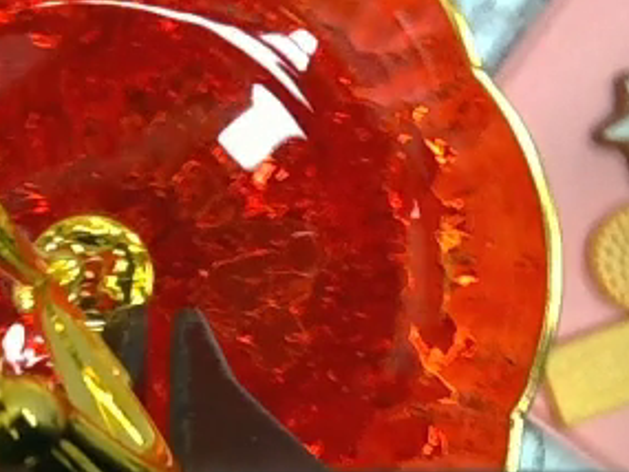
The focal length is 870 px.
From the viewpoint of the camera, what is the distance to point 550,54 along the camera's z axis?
40.1cm

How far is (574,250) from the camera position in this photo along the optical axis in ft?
1.322

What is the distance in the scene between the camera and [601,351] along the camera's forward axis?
1.304ft

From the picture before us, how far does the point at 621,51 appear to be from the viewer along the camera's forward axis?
1.331 feet

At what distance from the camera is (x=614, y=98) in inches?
15.95

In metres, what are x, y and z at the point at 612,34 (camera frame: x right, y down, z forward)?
(0.132, -0.091, 0.405)

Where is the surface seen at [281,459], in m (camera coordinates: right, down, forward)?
(-0.003, 0.022, 0.085)

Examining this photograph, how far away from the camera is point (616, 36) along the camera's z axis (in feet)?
1.331

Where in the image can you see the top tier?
[325, 120]

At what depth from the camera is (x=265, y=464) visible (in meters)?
0.083

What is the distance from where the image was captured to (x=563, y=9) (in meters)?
0.402
